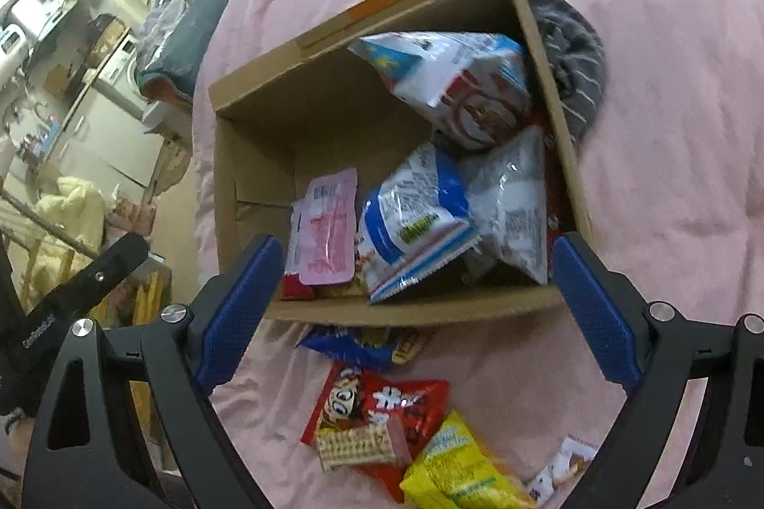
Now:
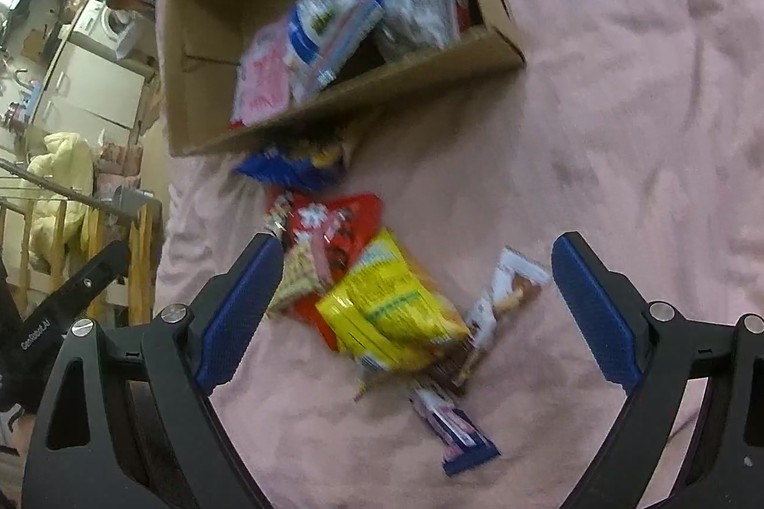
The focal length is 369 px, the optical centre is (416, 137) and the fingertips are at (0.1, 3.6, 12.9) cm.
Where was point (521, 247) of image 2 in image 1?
[579, 433]
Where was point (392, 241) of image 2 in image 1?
[463, 423]
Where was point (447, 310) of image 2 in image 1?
[519, 492]
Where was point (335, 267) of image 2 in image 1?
[409, 445]
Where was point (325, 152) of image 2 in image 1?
[405, 350]
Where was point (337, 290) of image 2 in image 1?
[417, 470]
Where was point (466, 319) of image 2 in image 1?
[528, 488]
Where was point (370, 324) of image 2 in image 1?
[450, 501]
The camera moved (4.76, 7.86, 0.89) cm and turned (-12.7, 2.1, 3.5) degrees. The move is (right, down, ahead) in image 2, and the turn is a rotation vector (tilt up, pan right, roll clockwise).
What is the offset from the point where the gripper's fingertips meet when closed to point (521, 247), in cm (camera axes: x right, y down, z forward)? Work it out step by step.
In image 1: (579, 433)
Lens distortion: too large to triangulate
Estimated depth ≈ 18.7 cm
Right of the camera ≈ 5.6 cm
Down from the camera ≈ 6.0 cm
From the fingertips = (right, down, depth) - fingertips = (5.6, 6.0, 18.7) - (0.1, 3.6, 12.9) = (5.5, 2.4, 5.8) cm
Would closing now pinch that exact spot? no
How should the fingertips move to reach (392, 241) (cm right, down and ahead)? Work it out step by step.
In image 1: (463, 423)
Lens distortion: too large to triangulate
Estimated depth ≈ 22.0 cm
Right of the camera ≈ -1.5 cm
Down from the camera ≈ 6.4 cm
From the fingertips = (right, down, depth) - fingertips = (-1.5, 6.4, 22.0) - (0.1, 3.6, 12.9) = (-1.6, 2.8, 9.1) cm
Would closing now pinch that exact spot? no
